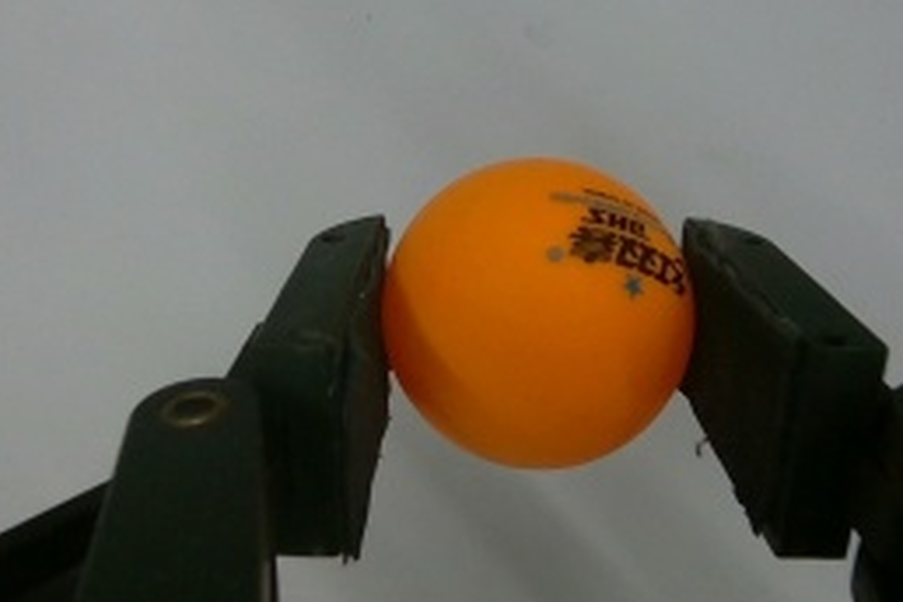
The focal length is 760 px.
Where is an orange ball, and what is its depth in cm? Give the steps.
Location: (537, 313)
Endpoints: (429, 203), (647, 421)
Size in pixels = √((647 - 429)² + (421 - 203)²) = 308 px
Physical size ≈ 3.1 cm
Depth = focal length × physical size / size in pixels = 760 × 3.1 / 308 = 7.6 cm
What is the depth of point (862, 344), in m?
0.06
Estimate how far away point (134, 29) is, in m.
0.19
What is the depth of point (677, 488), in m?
0.16
